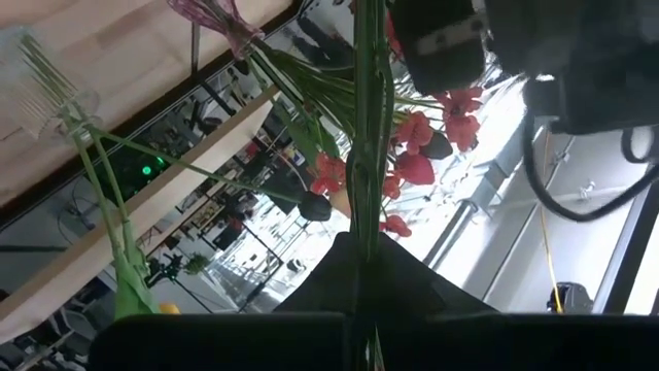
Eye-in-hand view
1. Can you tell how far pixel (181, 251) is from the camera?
Estimated at 327.3 cm.
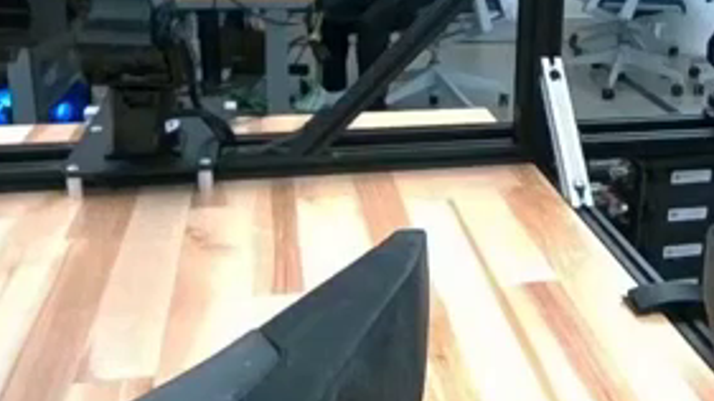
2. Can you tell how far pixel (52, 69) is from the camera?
Estimated at 225.8 cm.
